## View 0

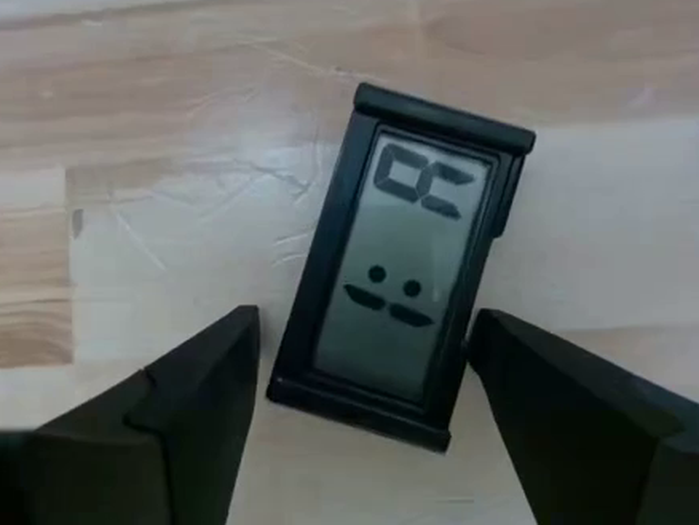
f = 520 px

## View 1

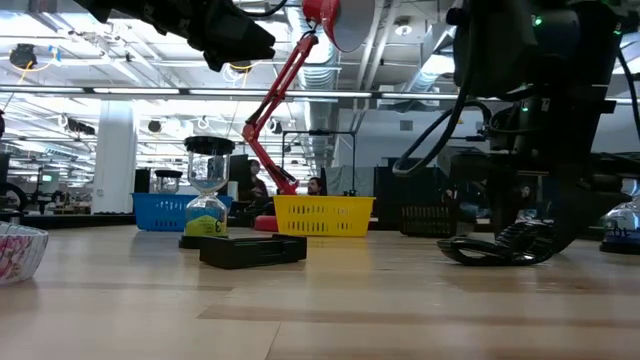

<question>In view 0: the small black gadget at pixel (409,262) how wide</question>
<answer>0.033 m</answer>
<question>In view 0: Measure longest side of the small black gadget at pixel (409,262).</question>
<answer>0.063 m</answer>
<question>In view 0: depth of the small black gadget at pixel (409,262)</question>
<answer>0.100 m</answer>
